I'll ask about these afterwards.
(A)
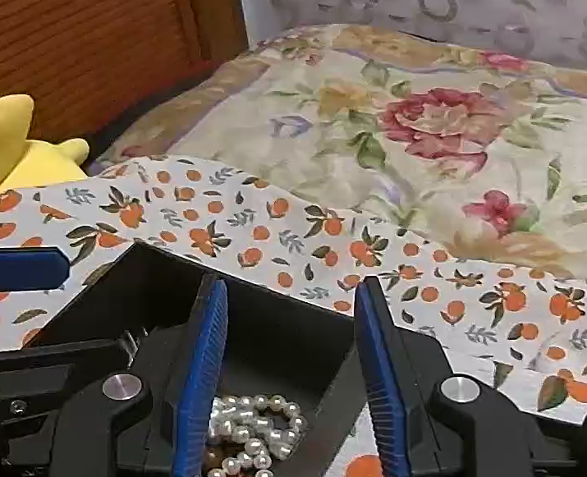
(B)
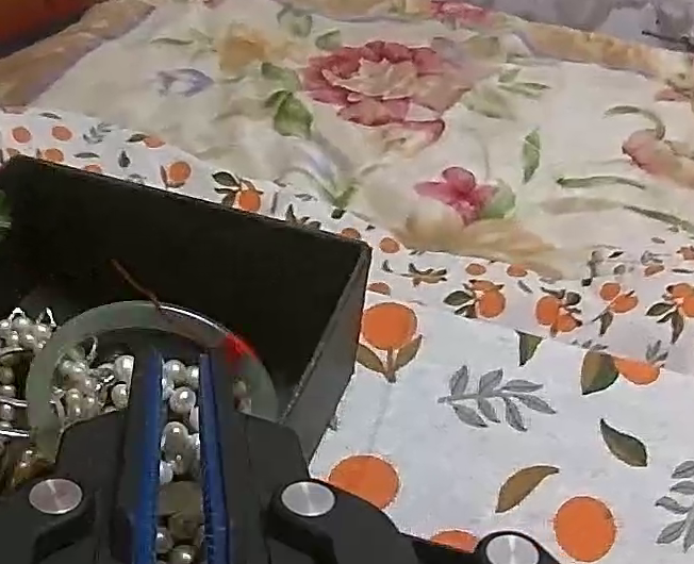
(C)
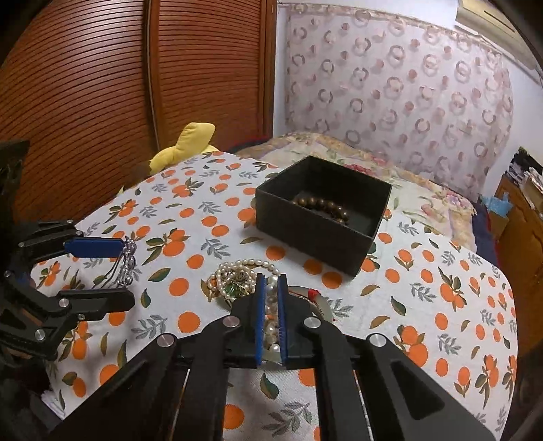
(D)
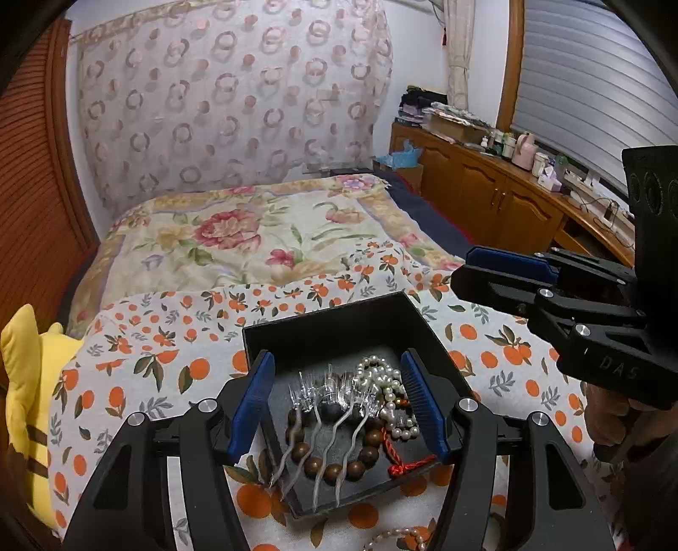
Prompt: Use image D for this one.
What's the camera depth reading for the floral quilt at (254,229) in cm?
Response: Roughly 88.2 cm

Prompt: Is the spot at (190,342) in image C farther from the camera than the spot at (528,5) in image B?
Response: No

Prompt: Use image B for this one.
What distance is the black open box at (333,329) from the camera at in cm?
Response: Roughly 15.4 cm

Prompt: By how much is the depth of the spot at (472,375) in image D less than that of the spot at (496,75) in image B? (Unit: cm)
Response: 78.2 cm

